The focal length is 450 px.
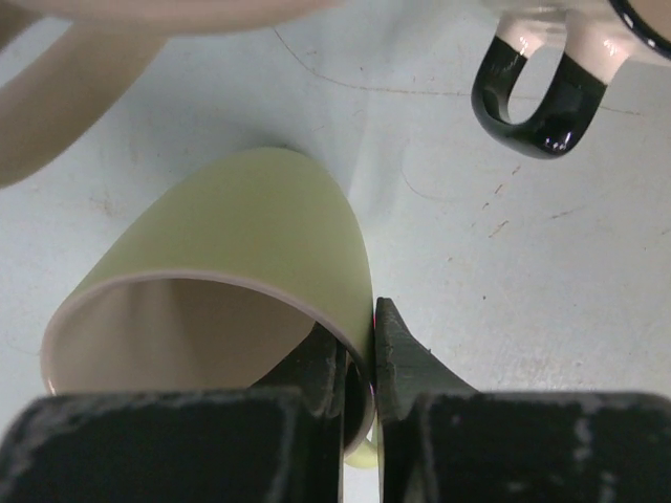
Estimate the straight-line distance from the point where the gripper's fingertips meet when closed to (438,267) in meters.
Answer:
0.081

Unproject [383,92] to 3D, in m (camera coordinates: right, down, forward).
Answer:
(0.020, -0.064, 0.181)

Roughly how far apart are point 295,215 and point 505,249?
5.30 inches

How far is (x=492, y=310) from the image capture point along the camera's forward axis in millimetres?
230

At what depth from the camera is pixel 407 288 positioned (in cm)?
22.4

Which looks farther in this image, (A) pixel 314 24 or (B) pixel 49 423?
(A) pixel 314 24

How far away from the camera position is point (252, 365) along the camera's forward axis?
0.506 feet

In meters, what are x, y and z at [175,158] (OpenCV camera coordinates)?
(-0.066, -0.039, 0.193)

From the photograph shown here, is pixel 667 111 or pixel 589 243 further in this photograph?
pixel 589 243

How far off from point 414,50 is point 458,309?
12.7 cm

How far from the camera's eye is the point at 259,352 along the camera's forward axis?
0.156 metres

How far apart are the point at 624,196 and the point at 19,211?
0.272 meters

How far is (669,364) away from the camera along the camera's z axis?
25.0 centimetres

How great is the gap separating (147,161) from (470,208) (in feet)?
0.464

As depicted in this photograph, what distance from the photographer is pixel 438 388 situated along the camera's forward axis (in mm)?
74

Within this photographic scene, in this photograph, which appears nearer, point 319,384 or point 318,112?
point 319,384

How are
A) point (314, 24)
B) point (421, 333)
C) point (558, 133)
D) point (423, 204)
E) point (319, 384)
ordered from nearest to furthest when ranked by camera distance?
point (319, 384)
point (558, 133)
point (314, 24)
point (423, 204)
point (421, 333)

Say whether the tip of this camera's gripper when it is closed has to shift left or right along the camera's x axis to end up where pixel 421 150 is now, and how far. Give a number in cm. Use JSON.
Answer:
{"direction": "right", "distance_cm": 2.6}

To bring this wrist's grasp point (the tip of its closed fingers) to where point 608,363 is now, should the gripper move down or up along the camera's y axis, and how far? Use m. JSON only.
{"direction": "down", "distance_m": 0.047}

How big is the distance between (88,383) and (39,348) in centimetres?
14.2

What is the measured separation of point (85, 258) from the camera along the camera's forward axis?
0.214 m

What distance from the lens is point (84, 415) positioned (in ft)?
0.113

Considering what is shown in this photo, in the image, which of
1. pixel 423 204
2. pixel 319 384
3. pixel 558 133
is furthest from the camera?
pixel 423 204

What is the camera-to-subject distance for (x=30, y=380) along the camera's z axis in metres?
0.246

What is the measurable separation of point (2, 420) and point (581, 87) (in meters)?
0.313

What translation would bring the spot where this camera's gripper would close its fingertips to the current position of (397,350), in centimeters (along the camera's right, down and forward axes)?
(0.2, 0.3, -5.5)

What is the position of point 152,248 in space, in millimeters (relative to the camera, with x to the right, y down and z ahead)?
(-39, -1, 100)
